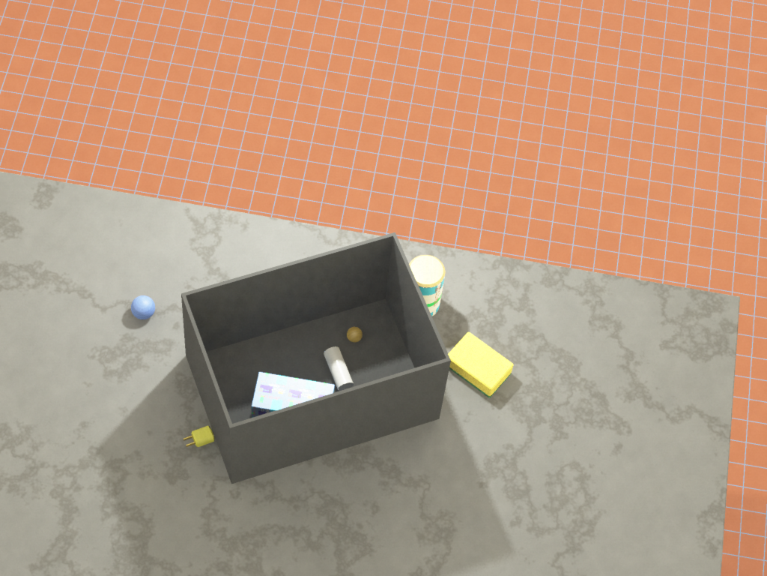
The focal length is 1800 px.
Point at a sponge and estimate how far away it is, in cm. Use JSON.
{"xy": [479, 364], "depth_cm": 315.7}
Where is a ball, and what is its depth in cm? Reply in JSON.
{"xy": [143, 307], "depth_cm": 316.8}
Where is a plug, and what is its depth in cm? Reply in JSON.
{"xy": [201, 436], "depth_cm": 307.3}
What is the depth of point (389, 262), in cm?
313.9
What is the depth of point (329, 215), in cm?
422.7
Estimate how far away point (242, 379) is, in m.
3.151
